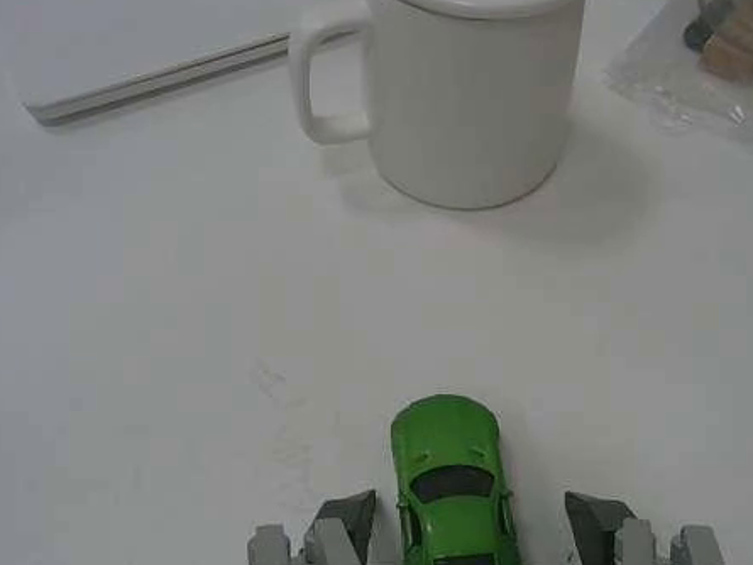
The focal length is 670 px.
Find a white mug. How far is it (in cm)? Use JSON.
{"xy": [469, 75], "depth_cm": 23.9}
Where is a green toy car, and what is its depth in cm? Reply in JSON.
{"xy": [452, 484], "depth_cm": 21.1}
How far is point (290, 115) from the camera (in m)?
0.322
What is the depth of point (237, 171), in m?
0.303
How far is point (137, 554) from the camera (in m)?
0.219
